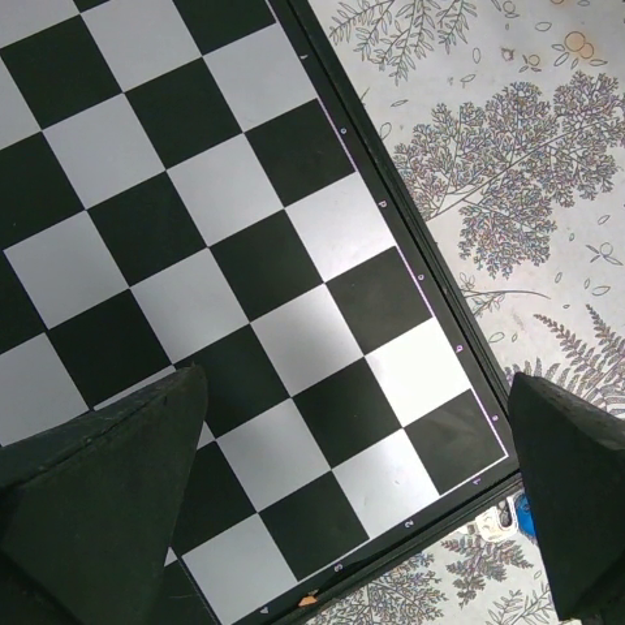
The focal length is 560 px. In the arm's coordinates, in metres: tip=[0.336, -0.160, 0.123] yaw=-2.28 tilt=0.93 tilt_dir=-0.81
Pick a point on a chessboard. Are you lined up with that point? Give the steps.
Chessboard: at (104, 215)
Where the gripper would land, going straight down: (326, 372)
Offset right in the picture ≈ -0.090 m
Offset up in the picture ≈ 0.064 m
Picture right, in the arm's axes = (cos(yaw), sin(yaw)) = (cos(-2.28), sin(-2.28)) = (-0.651, -0.759)
Picture up, in the arm's axes = (-sin(yaw), cos(yaw)) = (0.759, -0.651)
Move = offset right * picture right + offset up * picture up = -0.090 * (-0.651, -0.759) + 0.064 * (0.759, -0.651) = (0.107, 0.027) m
Goal = tip + move = (0.336, -0.160) + (0.107, 0.027) = (0.443, -0.133) m
Distance to move = sqrt(0.107^2 + 0.027^2) = 0.110 m
Lined up (within 0.02 m)? 0.110 >= 0.02, so no
